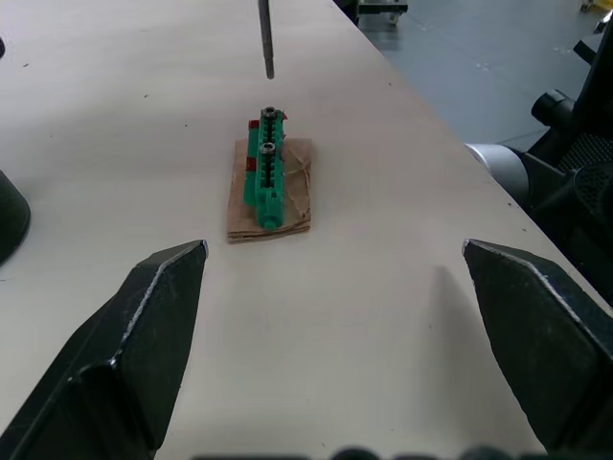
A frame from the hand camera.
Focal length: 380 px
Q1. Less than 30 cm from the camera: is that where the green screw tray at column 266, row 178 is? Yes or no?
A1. Yes.

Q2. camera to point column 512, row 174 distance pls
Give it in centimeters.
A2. 30.7 cm.

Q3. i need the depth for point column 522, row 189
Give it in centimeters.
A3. 30.8 cm.

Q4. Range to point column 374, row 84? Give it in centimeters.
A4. 18.2 cm.

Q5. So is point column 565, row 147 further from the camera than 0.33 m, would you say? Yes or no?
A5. Yes.

